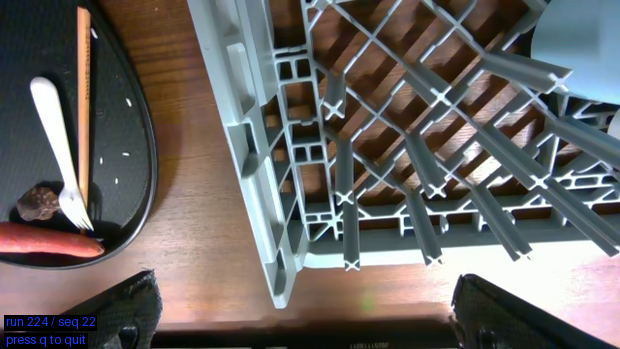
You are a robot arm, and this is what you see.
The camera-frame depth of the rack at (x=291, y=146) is 25.7 centimeters.
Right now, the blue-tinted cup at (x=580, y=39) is 19.1 centimeters from the gripper tips.
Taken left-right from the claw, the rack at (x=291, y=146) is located 1.4 centimeters to the left.
